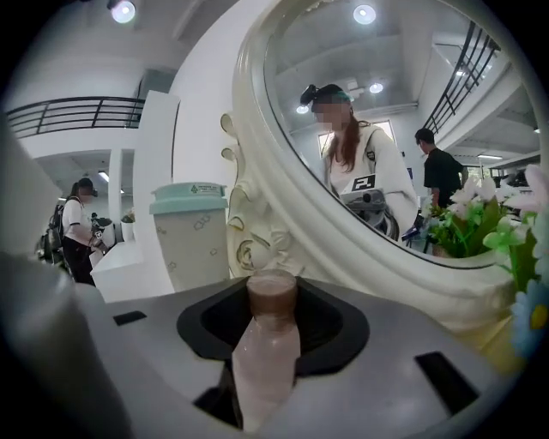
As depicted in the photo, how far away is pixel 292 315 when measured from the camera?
86 mm

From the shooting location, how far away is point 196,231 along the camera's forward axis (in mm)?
111

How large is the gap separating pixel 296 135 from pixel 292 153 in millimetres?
28

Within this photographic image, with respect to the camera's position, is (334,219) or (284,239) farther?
(284,239)

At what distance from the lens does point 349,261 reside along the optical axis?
100 millimetres

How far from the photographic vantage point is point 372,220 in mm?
102

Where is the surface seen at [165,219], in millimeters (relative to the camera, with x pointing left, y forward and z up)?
(102, 99, -3)

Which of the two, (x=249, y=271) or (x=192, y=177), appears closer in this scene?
(x=249, y=271)

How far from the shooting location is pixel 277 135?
0.137 m

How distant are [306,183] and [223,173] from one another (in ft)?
0.656

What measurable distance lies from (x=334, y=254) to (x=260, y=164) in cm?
12.5

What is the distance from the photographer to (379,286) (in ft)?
0.279

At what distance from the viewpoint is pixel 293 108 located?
0.136 m

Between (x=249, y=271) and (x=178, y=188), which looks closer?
(x=178, y=188)

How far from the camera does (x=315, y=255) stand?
0.120 m

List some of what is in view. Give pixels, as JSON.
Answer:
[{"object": "mirror", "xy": [387, 129]}, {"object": "small bottle", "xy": [266, 364]}]

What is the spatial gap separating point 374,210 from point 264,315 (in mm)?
129

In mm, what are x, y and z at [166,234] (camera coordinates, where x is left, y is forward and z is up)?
(103, 102, -17)
